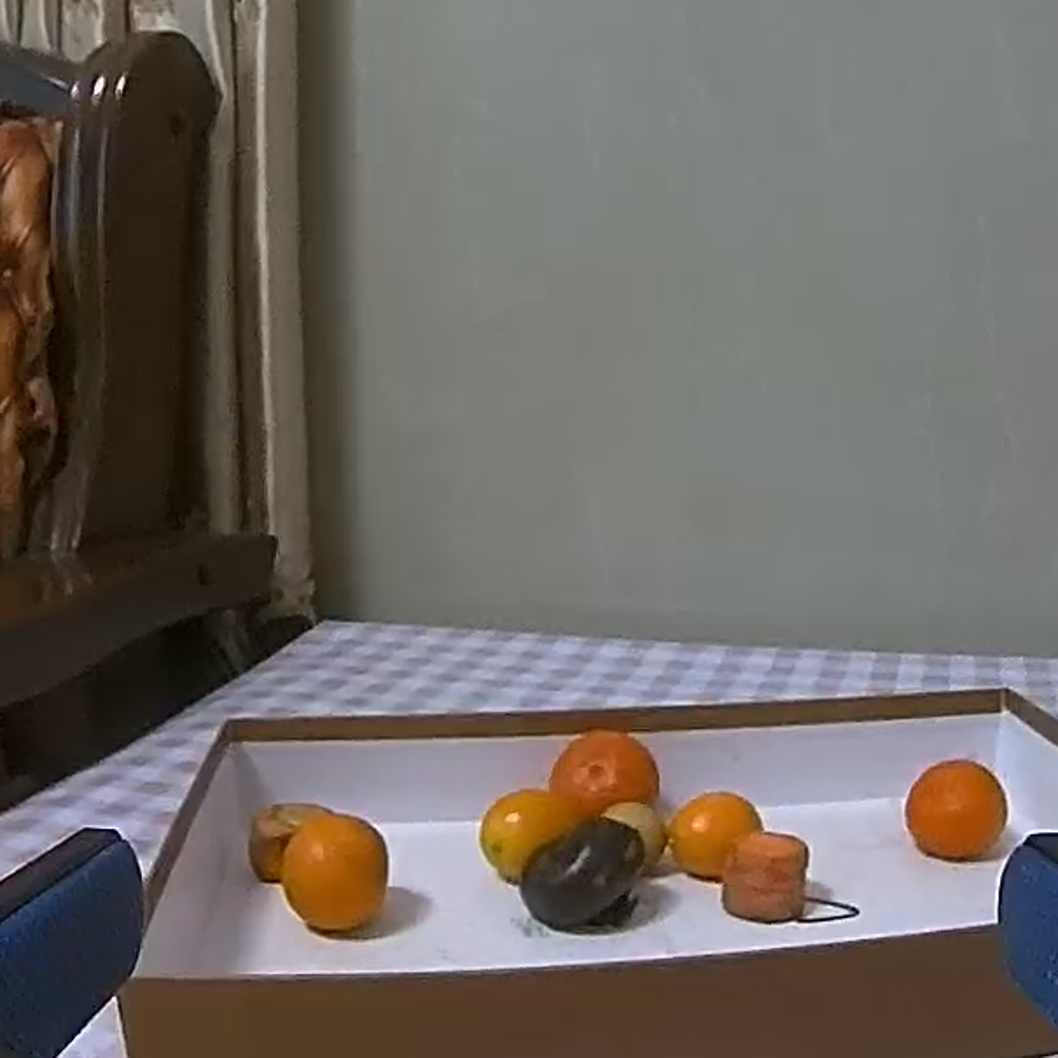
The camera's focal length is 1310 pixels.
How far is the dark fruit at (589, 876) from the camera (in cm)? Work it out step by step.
True size ≈ 4.3 cm
Opposite edges: (530, 911), (643, 845)
Apparent size = √((643 − 530)² + (911 − 845)²) = 131 px
Distance from the camera = focal length × true size ÷ apparent size = 1310 × 4.3 ÷ 131 = 43.0 cm
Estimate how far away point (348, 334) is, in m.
0.885
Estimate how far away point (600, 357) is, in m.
0.836
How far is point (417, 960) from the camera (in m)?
0.397
